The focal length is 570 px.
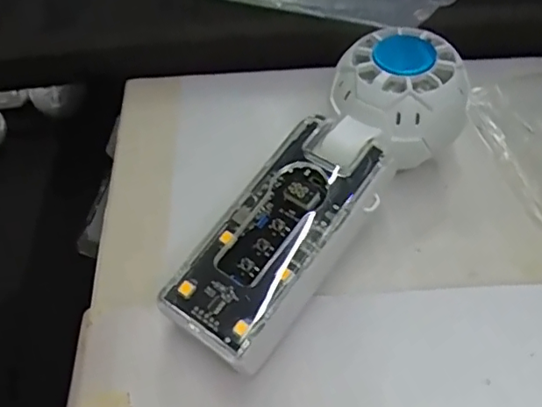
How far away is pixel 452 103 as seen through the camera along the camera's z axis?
25.0 cm

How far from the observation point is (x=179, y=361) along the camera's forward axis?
228mm

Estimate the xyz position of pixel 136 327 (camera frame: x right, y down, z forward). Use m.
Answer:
(-0.056, 0.052, 0.239)

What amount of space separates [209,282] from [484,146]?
0.164m

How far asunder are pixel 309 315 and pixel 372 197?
0.054 meters

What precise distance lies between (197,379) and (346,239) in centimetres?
8.3

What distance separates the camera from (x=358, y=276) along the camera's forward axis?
24.0 cm

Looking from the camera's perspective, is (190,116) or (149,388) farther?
(190,116)

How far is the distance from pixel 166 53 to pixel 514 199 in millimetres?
199

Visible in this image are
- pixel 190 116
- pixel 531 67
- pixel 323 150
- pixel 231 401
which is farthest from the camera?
pixel 531 67

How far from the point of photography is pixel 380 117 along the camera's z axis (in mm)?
246

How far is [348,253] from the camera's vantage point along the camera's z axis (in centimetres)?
24.0

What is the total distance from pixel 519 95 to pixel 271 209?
7.04 inches

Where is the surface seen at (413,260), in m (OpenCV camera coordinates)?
(0.061, 0.025, 0.245)

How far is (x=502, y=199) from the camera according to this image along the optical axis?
271 millimetres

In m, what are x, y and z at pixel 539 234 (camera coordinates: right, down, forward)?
(0.123, 0.014, 0.260)

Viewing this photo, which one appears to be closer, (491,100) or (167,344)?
(167,344)

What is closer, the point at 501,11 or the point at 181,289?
the point at 181,289

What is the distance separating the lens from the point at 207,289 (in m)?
0.217

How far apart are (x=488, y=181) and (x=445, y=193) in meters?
0.026

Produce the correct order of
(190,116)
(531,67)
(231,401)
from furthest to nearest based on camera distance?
(531,67) → (190,116) → (231,401)

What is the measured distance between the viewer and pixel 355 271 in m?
0.240

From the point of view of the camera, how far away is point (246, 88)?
0.330 meters
